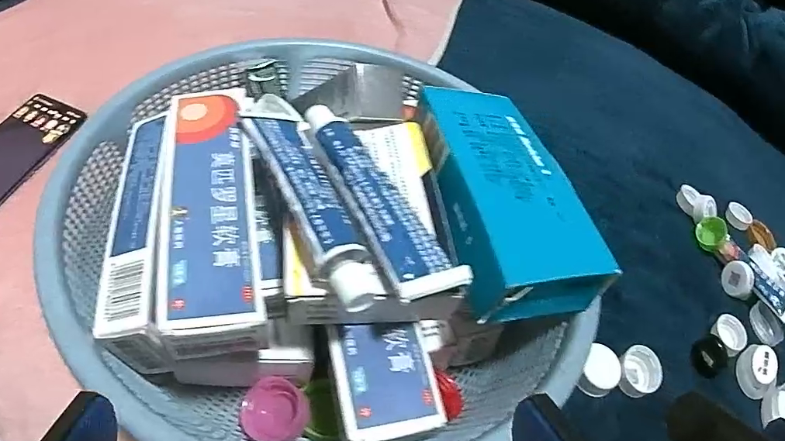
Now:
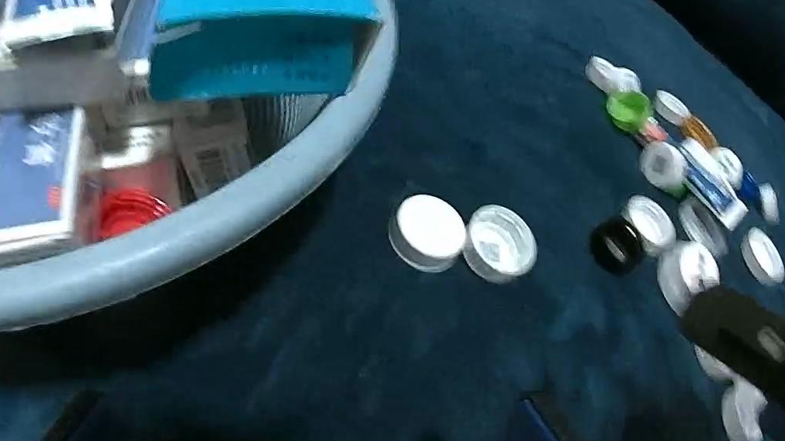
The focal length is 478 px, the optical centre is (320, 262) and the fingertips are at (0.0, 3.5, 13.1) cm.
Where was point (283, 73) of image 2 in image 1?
[558, 303]
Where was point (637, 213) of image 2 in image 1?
[722, 328]
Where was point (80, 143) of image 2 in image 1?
[426, 352]
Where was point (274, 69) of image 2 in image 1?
[554, 301]
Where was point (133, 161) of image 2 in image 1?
[431, 348]
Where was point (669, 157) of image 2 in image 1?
[742, 273]
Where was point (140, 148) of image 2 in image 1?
[433, 337]
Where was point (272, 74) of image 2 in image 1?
[552, 304]
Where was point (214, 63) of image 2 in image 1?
[524, 301]
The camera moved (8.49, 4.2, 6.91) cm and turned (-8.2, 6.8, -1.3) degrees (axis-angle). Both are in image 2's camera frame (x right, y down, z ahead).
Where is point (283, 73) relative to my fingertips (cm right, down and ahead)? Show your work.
Match in image 1: (558, 303)
Lens distortion: too large to triangulate
Depth ≈ 11.8 cm
Right of the camera ≈ -1.0 cm
Down from the camera ≈ -5.0 cm
Offset = (right, down, depth) - fingertips = (-1.0, -5.0, 11.8) - (0.0, 3.5, 13.1) = (-1.0, -8.5, -1.3) cm
If I closed now, would that point be between the fingertips? no
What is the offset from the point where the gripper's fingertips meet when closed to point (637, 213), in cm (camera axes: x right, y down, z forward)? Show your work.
Match in image 1: (722, 328)
Lens distortion: too large to triangulate
Depth ≈ 21.3 cm
Right of the camera ≈ 16.9 cm
Down from the camera ≈ -2.6 cm
Offset = (right, down, depth) - fingertips = (16.9, -2.6, 21.3) - (0.0, 3.5, 13.1) = (16.9, -6.1, 8.2) cm
If I closed now, would that point be between the fingertips? no
